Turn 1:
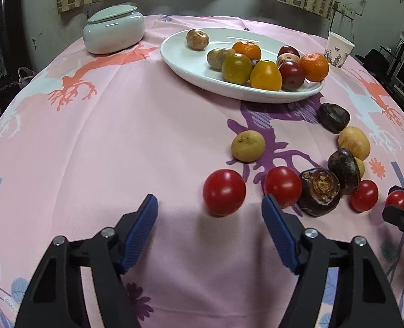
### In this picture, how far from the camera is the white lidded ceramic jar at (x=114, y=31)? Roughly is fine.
243mm

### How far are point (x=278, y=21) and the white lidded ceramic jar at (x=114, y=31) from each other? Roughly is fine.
975mm

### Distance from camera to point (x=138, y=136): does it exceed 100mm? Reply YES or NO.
YES

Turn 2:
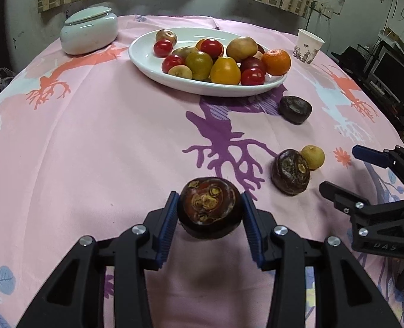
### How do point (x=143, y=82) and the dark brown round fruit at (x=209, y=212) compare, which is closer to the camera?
the dark brown round fruit at (x=209, y=212)

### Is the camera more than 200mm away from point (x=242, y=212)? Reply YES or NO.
NO

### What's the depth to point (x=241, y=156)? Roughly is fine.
172mm

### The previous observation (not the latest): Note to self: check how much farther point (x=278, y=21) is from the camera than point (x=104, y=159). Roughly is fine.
599mm

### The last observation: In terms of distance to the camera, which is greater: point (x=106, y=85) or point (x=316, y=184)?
point (x=106, y=85)

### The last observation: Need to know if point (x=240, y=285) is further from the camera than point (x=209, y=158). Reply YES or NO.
NO

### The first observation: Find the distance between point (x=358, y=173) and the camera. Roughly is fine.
112mm

